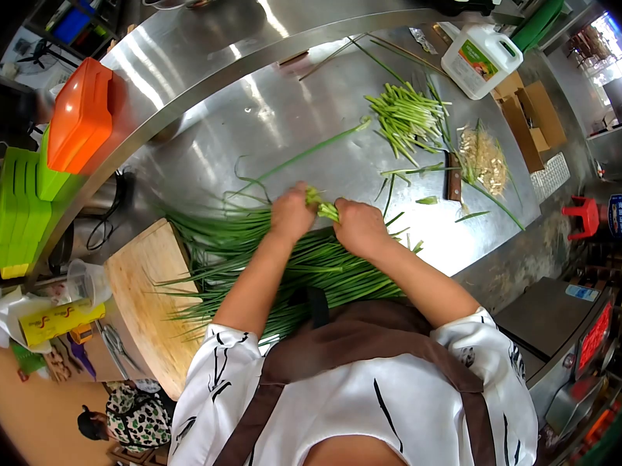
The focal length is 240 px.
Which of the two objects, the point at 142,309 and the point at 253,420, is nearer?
the point at 253,420

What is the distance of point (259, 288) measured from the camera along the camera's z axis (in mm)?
357

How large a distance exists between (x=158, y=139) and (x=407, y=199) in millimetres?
684

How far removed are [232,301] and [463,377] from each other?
323 millimetres

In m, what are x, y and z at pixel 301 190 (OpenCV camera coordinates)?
(-0.018, -0.076, 0.427)

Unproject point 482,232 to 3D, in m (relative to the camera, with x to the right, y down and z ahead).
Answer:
(0.425, -0.003, 0.485)

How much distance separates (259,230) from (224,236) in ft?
0.287

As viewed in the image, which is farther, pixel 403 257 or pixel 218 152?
pixel 218 152

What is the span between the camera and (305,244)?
507 millimetres

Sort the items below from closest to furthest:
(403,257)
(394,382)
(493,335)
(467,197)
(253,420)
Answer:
(253,420), (394,382), (493,335), (403,257), (467,197)

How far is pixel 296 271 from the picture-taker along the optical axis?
497 mm

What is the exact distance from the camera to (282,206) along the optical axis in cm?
42.2

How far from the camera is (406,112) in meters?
0.452

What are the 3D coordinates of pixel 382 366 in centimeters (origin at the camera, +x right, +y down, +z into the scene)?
(7.2, 13.6, 20.9)

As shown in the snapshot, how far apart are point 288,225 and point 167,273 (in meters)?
0.356

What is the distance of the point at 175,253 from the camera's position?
1.678 ft

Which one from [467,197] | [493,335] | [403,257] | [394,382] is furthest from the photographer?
[467,197]

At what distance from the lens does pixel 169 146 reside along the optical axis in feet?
1.793

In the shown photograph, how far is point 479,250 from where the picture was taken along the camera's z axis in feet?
1.614

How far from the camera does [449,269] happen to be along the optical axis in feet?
1.628

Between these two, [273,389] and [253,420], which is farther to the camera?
[273,389]

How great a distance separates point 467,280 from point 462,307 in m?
1.265

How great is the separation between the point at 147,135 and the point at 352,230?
33.4 centimetres
